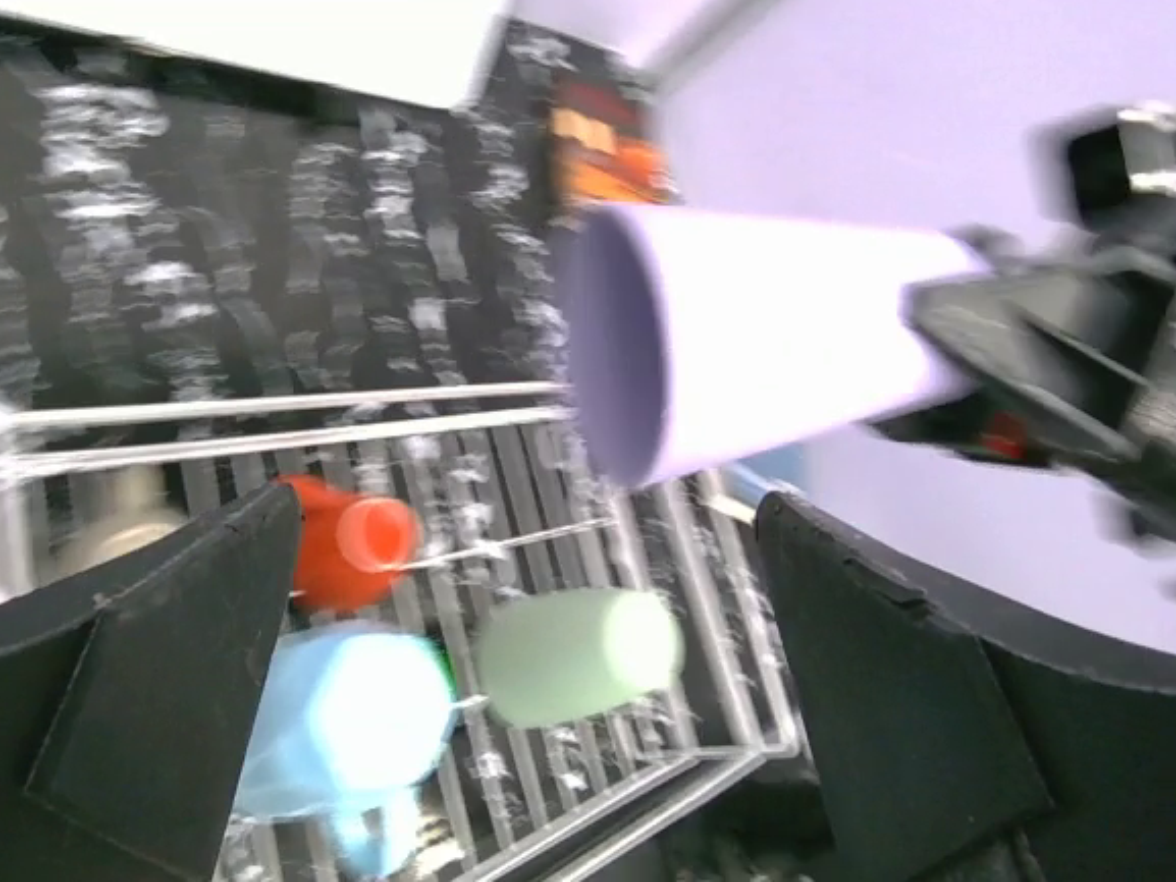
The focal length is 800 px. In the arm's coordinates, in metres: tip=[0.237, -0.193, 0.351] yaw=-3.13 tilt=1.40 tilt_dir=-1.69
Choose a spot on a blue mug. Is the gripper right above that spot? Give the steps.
Blue mug: pixel (359, 709)
Going straight down, the gripper lands at: (103, 694)
Error right in the image ~ 0.063 m
Error up in the image ~ -0.016 m
Image right, in the arm's axes = (cos(yaw), sin(yaw)) = (cos(-3.13), sin(-3.13)) = (-1.000, -0.012)
Image up, in the arm's axes = (-sin(yaw), cos(yaw)) = (0.012, -1.000)
Move = error right * image right + error up * image up = 0.063 * (-1.000, -0.012) + (-0.016) * (0.012, -1.000) = (-0.063, 0.015) m
New position = tip + move = (0.237, -0.193) + (-0.063, 0.015) = (0.174, -0.178) m
Distance to move = sqrt((-0.063)**2 + 0.015**2) = 0.065 m
Lined up (within 0.02 m)? 0.065 >= 0.02, so no
